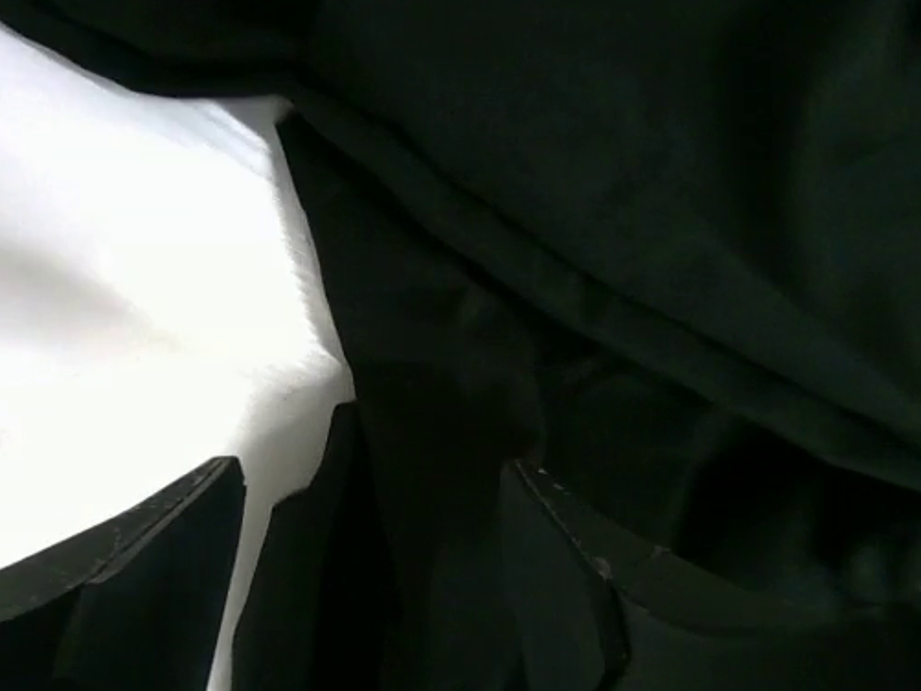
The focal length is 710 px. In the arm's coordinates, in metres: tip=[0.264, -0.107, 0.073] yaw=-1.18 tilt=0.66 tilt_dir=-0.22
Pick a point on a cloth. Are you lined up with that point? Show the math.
Cloth: at (70, 307)
Spot straight below the gripper: (294, 373)
Error right in the image ≈ -0.055 m
Error up in the image ≈ 0.025 m
Image right, in the arm's axes = (cos(yaw), sin(yaw)) = (cos(-1.18), sin(-1.18)) = (0.381, -0.925)
Image up, in the arm's axes = (-sin(yaw), cos(yaw)) = (0.925, 0.381)
Move = error right × image right + error up × image up = -0.055 × (0.381, -0.925) + 0.025 × (0.925, 0.381) = (0.002, 0.060) m
Target = tip + move = (0.264, -0.107) + (0.002, 0.060) = (0.266, -0.047) m
Length of the move = √(0.002² + 0.060²) = 0.060 m
Lined up (within 0.02 m)? 0.060 ≥ 0.02, so no
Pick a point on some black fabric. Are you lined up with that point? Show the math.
Black fabric: at (648, 206)
Spot straight below the gripper: (294, 373)
Error right in the image ≈ 0.077 m
Error up in the image ≈ 0.047 m
Image right, in the arm's axes = (cos(yaw), sin(yaw)) = (cos(-1.18), sin(-1.18)) = (0.381, -0.925)
Image up, in the arm's axes = (-sin(yaw), cos(yaw)) = (0.925, 0.381)
Move = error right × image right + error up × image up = 0.077 × (0.381, -0.925) + 0.047 × (0.925, 0.381) = (0.073, -0.053) m
Target = tip + move = (0.264, -0.107) + (0.073, -0.053) = (0.337, -0.160) m
Length of the move = √(0.073² + (-0.053)²) = 0.090 m
Lined up (within 0.02 m)? 0.090 ≥ 0.02, so no
